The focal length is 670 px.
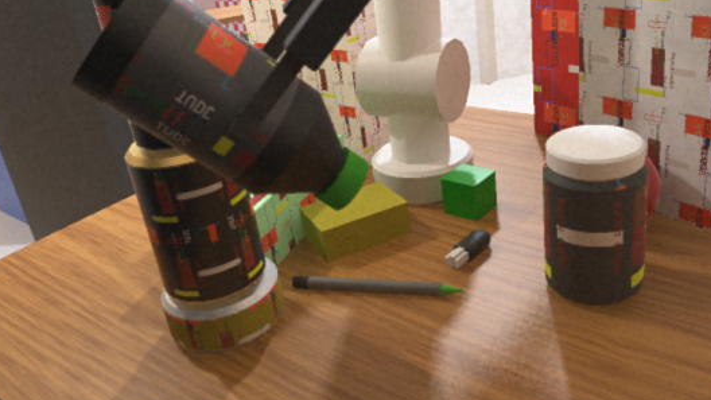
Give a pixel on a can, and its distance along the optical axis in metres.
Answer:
[197, 226], 0.436 metres

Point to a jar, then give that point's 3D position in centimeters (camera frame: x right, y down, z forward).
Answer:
(595, 213), at (15.3, 0.9, 42.1)

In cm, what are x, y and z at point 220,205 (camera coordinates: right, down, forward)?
(-8.8, 0.3, 43.8)

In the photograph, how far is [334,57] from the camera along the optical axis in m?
0.679

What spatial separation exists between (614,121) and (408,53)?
0.606 ft

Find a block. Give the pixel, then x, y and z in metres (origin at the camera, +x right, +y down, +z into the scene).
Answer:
(356,222), at (0.001, 0.019, 0.557)

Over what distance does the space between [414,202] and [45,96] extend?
1.302m

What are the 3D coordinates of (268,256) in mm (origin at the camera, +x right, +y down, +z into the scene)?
(-71, 46, 553)

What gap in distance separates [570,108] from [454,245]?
10.00 inches

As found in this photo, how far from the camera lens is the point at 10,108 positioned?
1798 millimetres

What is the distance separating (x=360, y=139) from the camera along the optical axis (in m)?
0.706

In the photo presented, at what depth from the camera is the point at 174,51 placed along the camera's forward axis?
27.6 cm

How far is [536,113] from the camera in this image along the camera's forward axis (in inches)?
28.71

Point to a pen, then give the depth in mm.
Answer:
(373,286), 505 mm

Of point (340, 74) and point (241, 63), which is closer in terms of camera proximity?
point (241, 63)

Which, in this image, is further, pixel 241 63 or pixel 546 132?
pixel 546 132

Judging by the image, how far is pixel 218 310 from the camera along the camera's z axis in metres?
0.459

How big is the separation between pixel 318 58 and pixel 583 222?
240 millimetres

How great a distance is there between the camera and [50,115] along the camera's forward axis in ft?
5.394

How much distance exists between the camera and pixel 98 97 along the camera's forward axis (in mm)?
287
